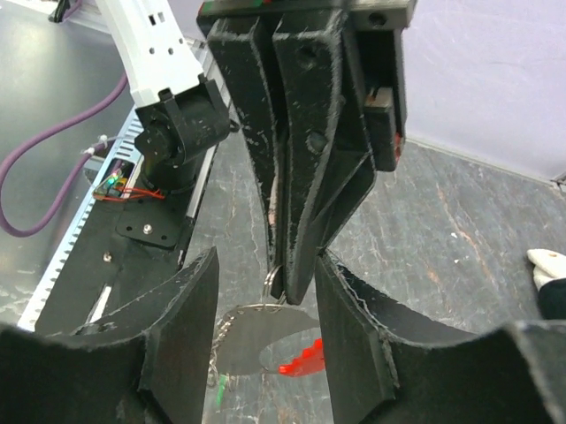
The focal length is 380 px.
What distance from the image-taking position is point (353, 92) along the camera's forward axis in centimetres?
14.7

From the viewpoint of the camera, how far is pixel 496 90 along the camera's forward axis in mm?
683

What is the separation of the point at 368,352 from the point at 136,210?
421mm

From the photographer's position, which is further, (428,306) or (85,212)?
(428,306)

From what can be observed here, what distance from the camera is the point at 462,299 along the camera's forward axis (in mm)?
530

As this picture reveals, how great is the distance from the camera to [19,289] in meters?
0.363

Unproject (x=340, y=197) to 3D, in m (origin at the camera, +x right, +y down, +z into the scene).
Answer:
(0.029, -0.007, 0.197)

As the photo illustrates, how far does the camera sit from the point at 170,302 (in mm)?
89

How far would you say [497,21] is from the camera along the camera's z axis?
59.0cm

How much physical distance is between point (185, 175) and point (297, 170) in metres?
0.314

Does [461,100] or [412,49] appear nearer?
[412,49]

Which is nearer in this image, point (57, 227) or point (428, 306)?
point (57, 227)

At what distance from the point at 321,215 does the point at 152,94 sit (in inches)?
9.66

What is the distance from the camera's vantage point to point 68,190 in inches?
17.23

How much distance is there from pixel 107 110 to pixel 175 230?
8.42 inches

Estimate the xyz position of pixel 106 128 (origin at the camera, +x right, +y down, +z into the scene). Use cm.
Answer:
(-23.6, -11.2, 50.2)

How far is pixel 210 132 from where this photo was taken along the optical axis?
38.7 centimetres

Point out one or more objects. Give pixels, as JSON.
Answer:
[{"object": "red tag", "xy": [302, 359]}]
